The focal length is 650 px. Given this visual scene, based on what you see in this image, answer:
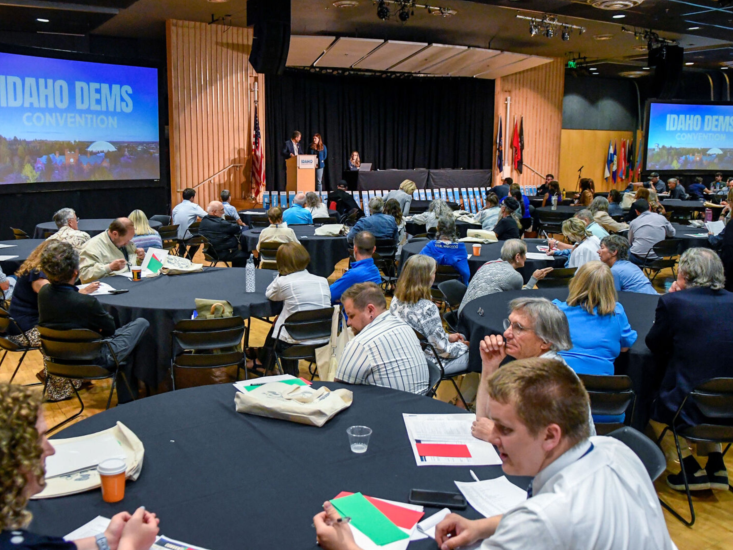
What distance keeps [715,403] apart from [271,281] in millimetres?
3347

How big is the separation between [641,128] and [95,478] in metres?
25.9

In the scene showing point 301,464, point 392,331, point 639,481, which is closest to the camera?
point 639,481

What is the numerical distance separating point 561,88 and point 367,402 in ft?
62.7

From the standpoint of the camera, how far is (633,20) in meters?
13.6

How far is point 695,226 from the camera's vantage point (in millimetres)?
10258

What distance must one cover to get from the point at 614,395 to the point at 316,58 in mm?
13571

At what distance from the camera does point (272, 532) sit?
5.76 ft

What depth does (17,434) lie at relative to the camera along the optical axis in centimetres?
128

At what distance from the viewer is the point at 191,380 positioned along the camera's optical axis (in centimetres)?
505

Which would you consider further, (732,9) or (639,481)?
(732,9)

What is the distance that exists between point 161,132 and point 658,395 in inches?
457

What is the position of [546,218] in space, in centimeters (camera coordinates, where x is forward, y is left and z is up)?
(1191, -325, 103)

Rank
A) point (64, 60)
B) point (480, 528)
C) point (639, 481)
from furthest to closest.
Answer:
1. point (64, 60)
2. point (480, 528)
3. point (639, 481)

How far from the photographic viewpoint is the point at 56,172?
11286 mm

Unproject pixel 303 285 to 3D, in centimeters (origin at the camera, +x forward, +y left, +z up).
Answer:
(471, 46, -8)

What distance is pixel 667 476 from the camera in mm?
3929

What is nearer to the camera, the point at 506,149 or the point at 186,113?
the point at 186,113

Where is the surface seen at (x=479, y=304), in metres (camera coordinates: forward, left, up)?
(4.61, -0.80, -0.21)

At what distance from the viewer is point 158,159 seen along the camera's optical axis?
13.1 meters

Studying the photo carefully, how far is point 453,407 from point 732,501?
82.0 inches

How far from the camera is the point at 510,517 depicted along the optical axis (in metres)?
1.37

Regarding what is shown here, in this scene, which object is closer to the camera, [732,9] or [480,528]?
[480,528]
